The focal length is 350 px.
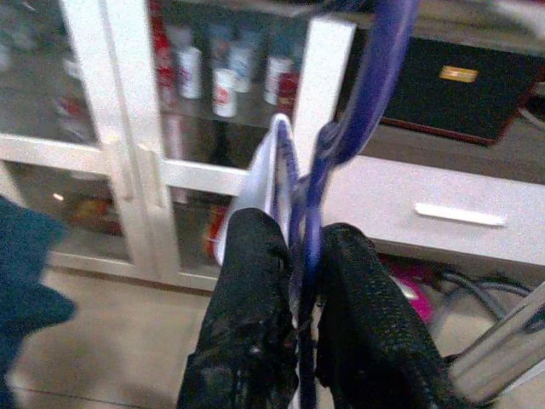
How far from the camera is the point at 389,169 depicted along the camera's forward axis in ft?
2.07

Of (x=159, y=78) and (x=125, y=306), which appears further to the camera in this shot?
(x=125, y=306)

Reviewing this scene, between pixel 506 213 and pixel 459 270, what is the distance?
443mm

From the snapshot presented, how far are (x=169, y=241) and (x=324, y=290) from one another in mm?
802

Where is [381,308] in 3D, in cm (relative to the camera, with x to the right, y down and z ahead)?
(1.9, 1.9, 6.0)

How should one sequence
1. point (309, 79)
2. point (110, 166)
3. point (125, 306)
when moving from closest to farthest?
1. point (309, 79)
2. point (110, 166)
3. point (125, 306)

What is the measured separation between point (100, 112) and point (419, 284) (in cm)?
85.0

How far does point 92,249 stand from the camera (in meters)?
0.94

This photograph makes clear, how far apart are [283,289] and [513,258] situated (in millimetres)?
868

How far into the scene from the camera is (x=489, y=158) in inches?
23.62

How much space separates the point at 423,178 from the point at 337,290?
2.067ft

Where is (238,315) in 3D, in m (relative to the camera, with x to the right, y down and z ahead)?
(-0.006, 0.020, 0.060)

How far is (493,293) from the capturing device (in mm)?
1106

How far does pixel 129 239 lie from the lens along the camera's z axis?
837 mm

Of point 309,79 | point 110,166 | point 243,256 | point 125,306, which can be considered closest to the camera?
point 243,256

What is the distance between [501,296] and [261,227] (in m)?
1.30

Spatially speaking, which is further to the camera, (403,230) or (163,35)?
(403,230)

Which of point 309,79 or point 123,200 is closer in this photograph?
point 309,79

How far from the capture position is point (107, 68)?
55.3cm

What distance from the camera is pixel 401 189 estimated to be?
0.66m

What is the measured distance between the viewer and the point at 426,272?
3.089 feet

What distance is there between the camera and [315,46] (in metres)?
0.48

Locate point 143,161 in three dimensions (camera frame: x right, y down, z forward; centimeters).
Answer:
(-25.5, -7.6, 66.9)
